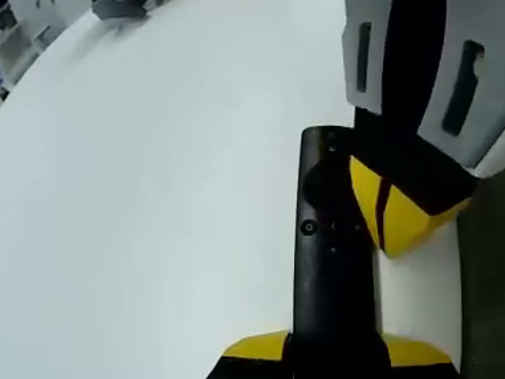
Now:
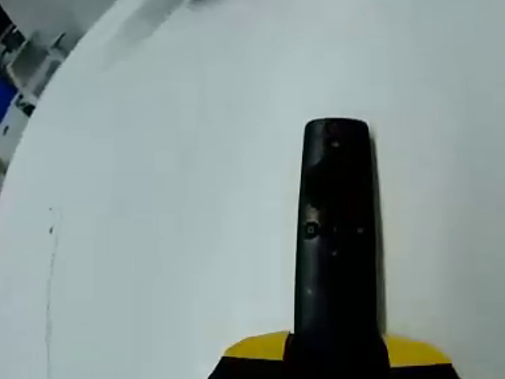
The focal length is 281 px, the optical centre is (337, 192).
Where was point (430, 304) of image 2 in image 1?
[109, 283]
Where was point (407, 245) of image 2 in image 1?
[109, 238]
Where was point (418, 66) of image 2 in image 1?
[185, 99]
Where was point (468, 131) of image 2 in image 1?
[183, 155]
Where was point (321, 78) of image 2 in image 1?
[126, 113]
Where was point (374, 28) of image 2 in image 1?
[182, 66]
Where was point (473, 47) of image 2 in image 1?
[248, 74]
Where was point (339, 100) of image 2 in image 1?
[125, 130]
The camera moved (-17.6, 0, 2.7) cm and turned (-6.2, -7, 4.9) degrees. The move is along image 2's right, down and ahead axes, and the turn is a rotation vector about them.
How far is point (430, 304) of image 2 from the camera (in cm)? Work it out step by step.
Match in image 1: (109, 283)
Lens distortion: too large to triangulate
Depth ≈ 12.9 cm
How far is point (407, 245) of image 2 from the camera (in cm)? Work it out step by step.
Match in image 1: (109, 238)
Lens distortion: too large to triangulate
Depth ≈ 14.2 cm
